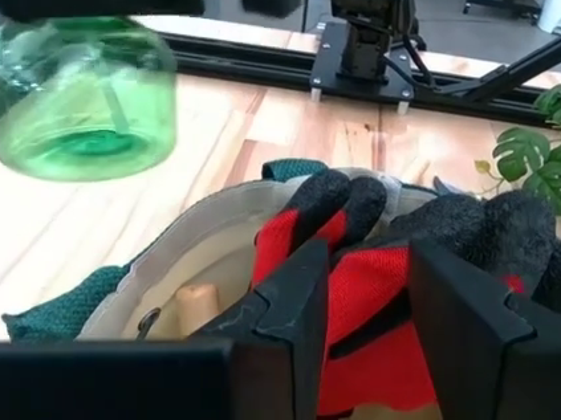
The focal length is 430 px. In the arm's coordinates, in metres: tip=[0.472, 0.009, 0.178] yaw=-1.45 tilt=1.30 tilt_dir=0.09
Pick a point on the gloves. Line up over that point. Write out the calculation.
Gloves: pixel (366, 280)
Spot straight below the gripper: (363, 290)
Gap right in the image ≈ 0.000 m
Gap up in the image ≈ 0.002 m
Image right, in the arm's axes = (cos(yaw), sin(yaw)) = (cos(-1.45), sin(-1.45)) = (0.121, -0.993)
Image up, in the arm's axes = (-sin(yaw), cos(yaw)) = (0.993, 0.121)
Move = gap right × image right + gap up × image up = 0.000 × (0.121, -0.993) + 0.002 × (0.993, 0.121) = (0.002, 0.000) m
Goal = tip + move = (0.472, 0.009) + (0.002, 0.000) = (0.474, 0.009) m
Length of the move = √(0.002² + 0.000²) = 0.002 m
Lined up already (within 0.02 m)? 0.002 < 0.02, so yes
